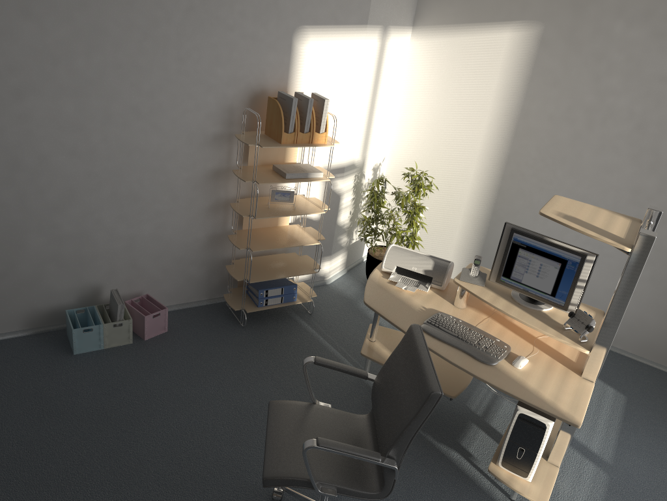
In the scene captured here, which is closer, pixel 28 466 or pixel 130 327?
pixel 28 466

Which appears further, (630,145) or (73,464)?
(630,145)

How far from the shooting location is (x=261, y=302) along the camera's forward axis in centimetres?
429

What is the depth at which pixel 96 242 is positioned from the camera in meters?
3.84

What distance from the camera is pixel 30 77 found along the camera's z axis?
3.23m

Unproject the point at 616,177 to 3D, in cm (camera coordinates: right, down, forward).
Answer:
(214, -55, 436)

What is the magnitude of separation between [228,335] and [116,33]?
2.10m

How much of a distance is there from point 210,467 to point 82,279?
164cm

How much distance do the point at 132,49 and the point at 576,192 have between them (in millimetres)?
3381

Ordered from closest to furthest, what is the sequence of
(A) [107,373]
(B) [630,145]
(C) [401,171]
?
1. (A) [107,373]
2. (B) [630,145]
3. (C) [401,171]

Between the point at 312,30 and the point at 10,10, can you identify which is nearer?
the point at 10,10

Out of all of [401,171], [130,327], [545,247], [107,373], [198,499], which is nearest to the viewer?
[198,499]

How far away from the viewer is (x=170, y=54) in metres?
3.56

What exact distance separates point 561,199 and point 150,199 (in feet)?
8.56

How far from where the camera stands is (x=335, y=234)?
4904mm

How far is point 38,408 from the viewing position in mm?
3261

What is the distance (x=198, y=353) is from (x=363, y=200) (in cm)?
206

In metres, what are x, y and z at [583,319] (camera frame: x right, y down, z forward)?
(1.31, 0.36, 3.03)

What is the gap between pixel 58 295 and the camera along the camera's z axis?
3.86 m

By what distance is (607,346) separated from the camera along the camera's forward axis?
2.90m

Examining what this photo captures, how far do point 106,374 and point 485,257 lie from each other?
322 centimetres

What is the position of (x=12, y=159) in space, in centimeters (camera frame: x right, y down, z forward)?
(-186, -53, 336)

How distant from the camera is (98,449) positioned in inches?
120
